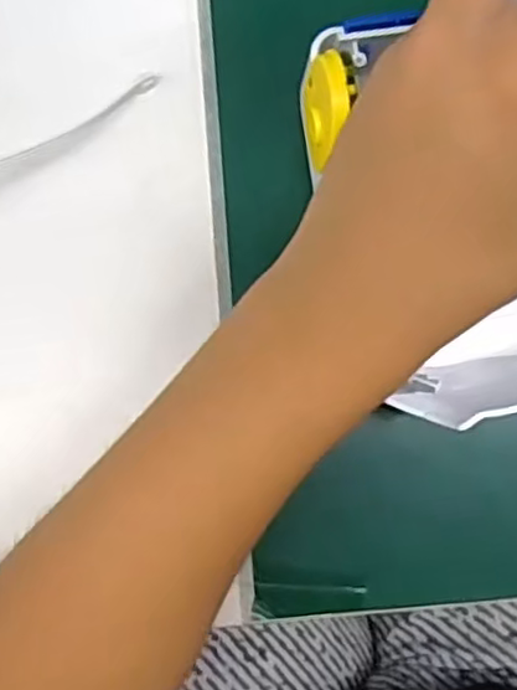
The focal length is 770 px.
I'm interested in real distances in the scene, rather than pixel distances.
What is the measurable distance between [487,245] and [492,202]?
12 millimetres

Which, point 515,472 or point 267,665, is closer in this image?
point 515,472

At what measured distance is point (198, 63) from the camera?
0.327 metres

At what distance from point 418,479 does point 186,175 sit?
0.161 metres

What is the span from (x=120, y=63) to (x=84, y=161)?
4.5cm

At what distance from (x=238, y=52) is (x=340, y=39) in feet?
0.210

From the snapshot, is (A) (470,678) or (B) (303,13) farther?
(A) (470,678)

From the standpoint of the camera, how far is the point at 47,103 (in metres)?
0.321

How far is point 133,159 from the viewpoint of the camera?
1.066ft

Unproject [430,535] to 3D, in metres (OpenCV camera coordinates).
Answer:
(0.071, 0.080, 0.331)

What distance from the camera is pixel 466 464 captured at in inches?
13.10

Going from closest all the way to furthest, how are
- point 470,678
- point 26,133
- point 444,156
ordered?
1. point 444,156
2. point 26,133
3. point 470,678

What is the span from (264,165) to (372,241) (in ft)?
0.398

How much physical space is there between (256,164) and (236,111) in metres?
0.024

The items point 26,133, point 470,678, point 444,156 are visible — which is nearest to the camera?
point 444,156

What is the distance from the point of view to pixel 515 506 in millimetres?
332

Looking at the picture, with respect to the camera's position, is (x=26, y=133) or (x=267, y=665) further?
(x=267, y=665)

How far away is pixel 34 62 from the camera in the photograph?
32.2 centimetres

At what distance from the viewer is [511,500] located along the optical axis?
13.09 inches

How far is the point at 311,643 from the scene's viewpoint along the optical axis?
0.512 m

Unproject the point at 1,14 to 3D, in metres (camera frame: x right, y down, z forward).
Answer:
(-0.111, -0.143, 0.324)

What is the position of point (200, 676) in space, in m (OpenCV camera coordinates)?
(-0.038, 0.211, 0.490)

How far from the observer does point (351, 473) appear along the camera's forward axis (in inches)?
12.94
